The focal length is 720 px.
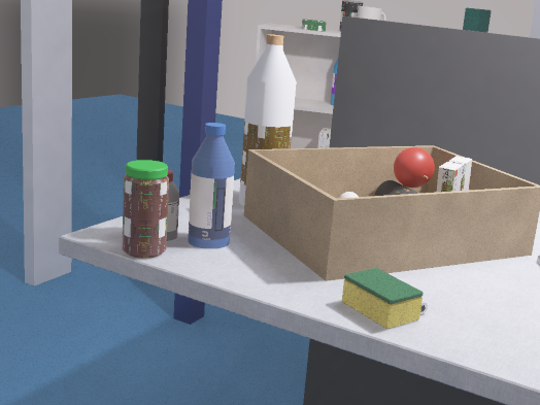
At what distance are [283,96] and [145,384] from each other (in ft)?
4.15

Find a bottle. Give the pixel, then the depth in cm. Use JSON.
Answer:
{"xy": [268, 105], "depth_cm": 125.9}

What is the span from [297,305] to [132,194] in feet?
0.93

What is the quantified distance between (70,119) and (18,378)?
1025mm

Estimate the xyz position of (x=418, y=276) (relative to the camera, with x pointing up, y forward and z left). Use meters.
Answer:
(-0.111, 1.057, -0.222)

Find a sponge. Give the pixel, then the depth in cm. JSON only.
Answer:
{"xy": [382, 297], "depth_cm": 88.1}

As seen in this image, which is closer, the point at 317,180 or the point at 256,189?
the point at 256,189

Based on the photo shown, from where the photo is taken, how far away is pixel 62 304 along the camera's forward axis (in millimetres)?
2693

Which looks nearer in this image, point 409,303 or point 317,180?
point 409,303

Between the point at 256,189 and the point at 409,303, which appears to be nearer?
the point at 409,303

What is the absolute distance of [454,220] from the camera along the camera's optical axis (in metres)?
1.09

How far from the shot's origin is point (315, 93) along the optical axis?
266.3 cm

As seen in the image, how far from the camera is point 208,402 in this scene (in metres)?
2.14

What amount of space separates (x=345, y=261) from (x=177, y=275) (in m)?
0.24

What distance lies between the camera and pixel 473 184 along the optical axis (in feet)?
4.25

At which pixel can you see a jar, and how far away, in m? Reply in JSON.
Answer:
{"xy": [145, 208], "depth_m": 1.023}

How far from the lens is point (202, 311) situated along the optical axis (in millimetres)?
2648

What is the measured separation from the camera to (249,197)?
4.083 ft

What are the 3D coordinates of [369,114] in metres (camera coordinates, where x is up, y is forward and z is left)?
(0.221, 1.795, -0.251)

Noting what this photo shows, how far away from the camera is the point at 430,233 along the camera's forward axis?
42.24 inches
